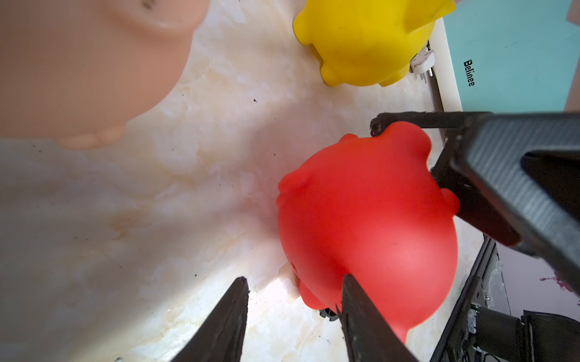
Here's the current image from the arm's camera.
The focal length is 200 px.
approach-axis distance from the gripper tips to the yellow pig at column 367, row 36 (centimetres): 12.7
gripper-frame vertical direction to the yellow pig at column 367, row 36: up
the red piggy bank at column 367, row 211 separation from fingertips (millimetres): 49
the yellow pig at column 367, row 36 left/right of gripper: right
